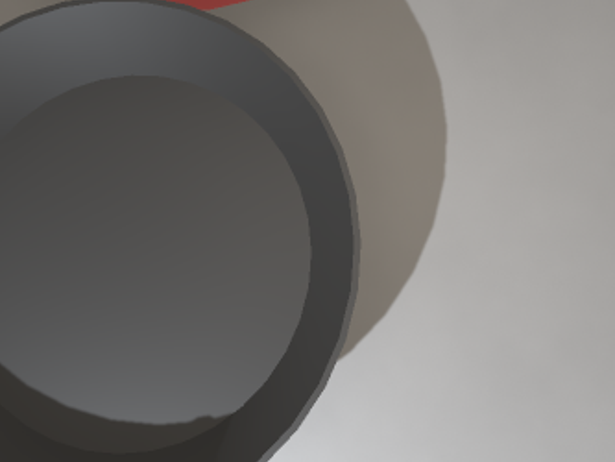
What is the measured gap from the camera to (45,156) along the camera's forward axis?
430mm

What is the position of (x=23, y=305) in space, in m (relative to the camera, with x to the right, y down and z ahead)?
(-0.141, 0.037, 0.422)

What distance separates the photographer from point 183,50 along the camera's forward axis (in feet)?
1.333

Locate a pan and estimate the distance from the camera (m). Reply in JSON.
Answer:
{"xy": [104, 270], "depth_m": 0.418}

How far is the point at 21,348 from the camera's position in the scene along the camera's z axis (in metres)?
0.419

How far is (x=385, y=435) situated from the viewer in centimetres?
39.5

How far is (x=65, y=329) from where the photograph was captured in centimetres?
41.7

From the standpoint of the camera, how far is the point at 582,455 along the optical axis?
0.382m

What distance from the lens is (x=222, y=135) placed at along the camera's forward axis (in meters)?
0.418

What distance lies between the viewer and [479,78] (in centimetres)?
40.7
